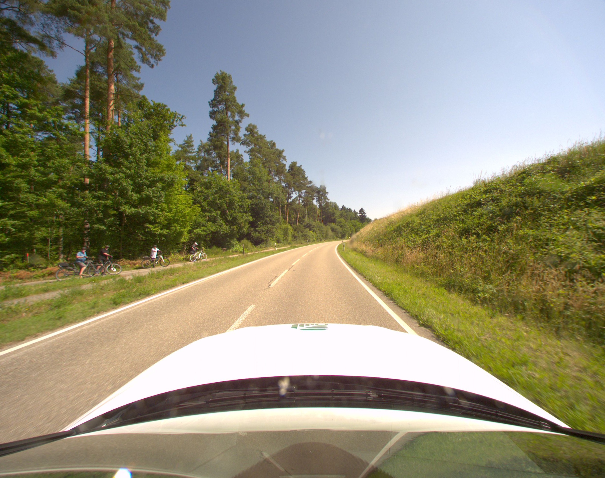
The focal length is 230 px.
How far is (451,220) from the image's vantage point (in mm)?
10825

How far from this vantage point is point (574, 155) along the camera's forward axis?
908 centimetres

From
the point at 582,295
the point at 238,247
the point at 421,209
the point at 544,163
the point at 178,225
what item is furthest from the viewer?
the point at 238,247

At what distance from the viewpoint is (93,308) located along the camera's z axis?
4786 millimetres

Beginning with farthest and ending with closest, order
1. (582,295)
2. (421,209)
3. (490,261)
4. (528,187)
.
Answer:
(421,209) > (528,187) > (490,261) > (582,295)

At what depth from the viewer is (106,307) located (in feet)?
16.3

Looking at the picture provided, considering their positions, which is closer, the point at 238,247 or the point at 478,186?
the point at 478,186

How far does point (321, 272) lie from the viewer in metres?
9.93

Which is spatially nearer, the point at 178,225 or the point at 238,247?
the point at 178,225

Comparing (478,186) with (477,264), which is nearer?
(477,264)

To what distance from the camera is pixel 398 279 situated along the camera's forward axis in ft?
25.8

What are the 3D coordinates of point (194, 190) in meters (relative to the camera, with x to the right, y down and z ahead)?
(-13.19, -5.52, 26.69)

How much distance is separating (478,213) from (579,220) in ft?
11.3

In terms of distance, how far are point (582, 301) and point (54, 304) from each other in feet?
37.4

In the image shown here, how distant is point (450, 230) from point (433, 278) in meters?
3.57

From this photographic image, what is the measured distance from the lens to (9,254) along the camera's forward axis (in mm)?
12444

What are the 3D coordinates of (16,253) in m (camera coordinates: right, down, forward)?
(-15.90, 0.85, 12.39)

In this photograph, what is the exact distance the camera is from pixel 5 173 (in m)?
12.1

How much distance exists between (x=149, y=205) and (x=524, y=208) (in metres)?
23.1

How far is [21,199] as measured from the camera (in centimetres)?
1260

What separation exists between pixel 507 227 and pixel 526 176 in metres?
5.09

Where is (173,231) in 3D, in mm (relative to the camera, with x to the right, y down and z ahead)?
(-11839, -525, 20055)

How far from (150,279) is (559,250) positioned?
43.1 ft
